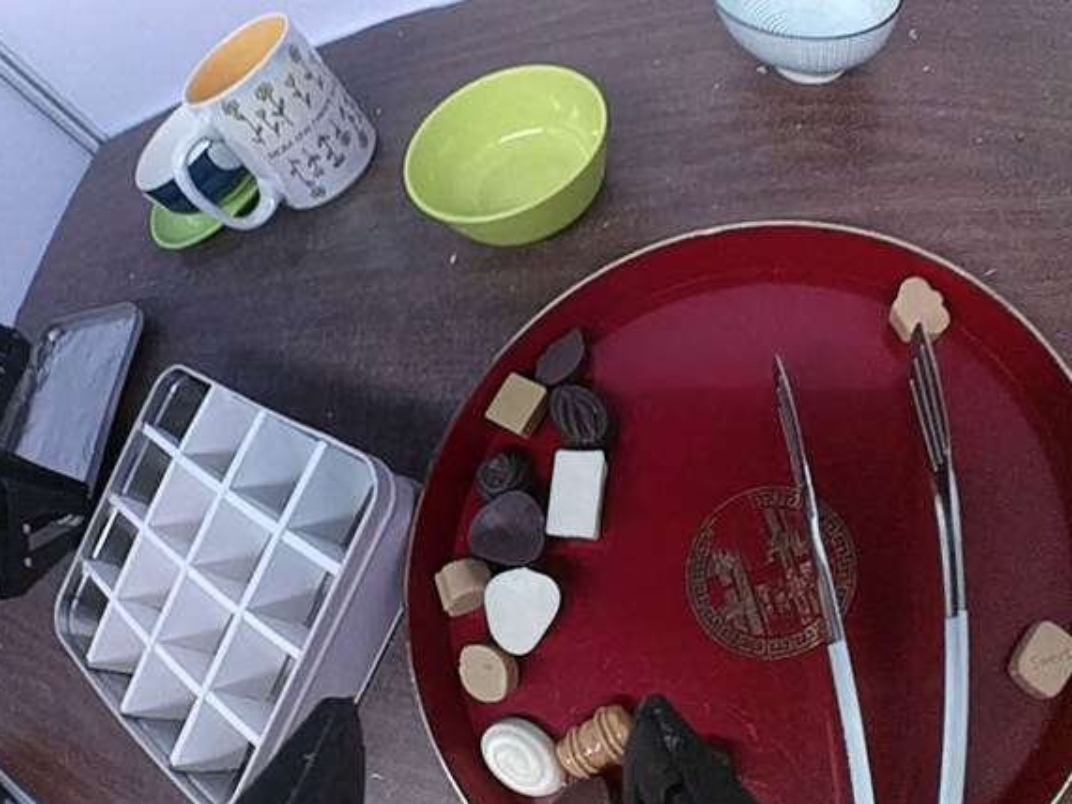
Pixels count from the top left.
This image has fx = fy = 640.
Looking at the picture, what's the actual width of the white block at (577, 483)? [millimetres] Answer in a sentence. To grasp the white block at (577, 483), the gripper must open about 22 mm.
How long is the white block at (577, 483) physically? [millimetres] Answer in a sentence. The length of the white block at (577, 483) is about 36 mm.
